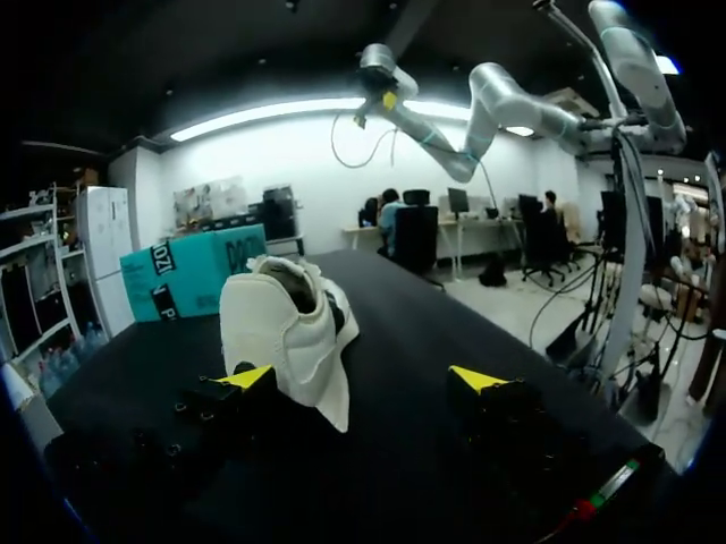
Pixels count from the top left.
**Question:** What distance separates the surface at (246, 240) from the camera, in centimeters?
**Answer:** 55 cm from the camera.

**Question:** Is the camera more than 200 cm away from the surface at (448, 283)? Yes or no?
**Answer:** yes

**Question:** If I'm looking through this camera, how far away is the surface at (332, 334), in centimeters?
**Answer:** Looks like 18 cm.

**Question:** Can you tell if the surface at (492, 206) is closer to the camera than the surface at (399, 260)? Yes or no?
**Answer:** no

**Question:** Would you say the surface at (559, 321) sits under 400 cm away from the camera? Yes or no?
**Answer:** yes

